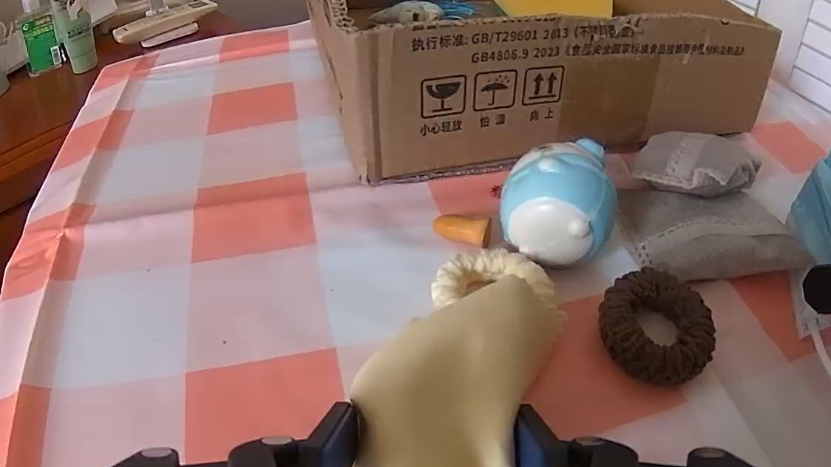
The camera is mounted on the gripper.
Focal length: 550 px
Q1. Rejecting the object shown higher in the frame, which of the brown scrunchie at x=658, y=291 or the blue-and-white plush toy would be chosen?
a) the brown scrunchie b) the blue-and-white plush toy
A1. a

Q2. Would sliding the cream scrunchie at x=469, y=271 a little rightward in the image bring it nearer to the brown scrunchie at x=658, y=291?
a) yes b) no
A2. a

Q3. A tray lid slides in from the camera's right side. Which is hidden last: the brown scrunchie at x=658, y=291 or the cream scrunchie at x=469, y=271?
a) the brown scrunchie b) the cream scrunchie
A3. b

Q4. Which of the blue-and-white plush toy or the brown scrunchie at x=658, y=291 would a wiper moving downward from the image's top border reach sooner?
a) the brown scrunchie b) the blue-and-white plush toy
A4. b

